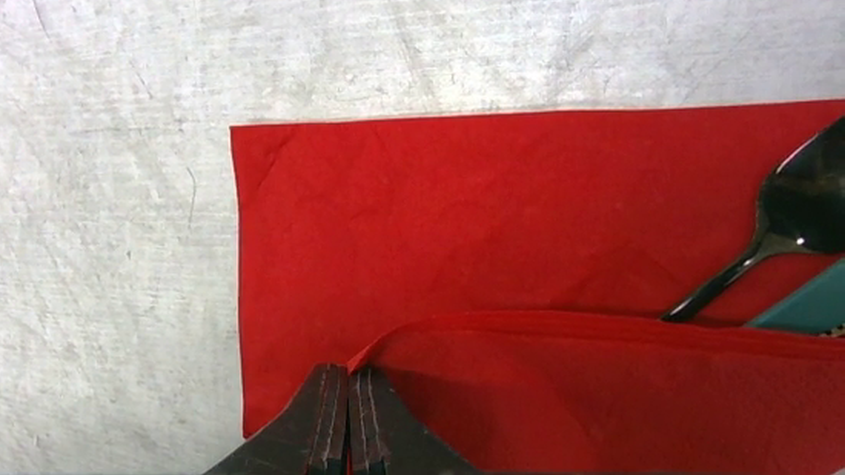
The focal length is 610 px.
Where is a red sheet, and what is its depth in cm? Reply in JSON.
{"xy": [573, 223], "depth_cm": 15.3}
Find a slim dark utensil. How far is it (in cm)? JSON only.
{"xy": [802, 197], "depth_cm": 12.9}
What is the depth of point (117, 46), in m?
0.214
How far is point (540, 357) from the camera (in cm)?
15.6
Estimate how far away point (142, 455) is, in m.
0.239
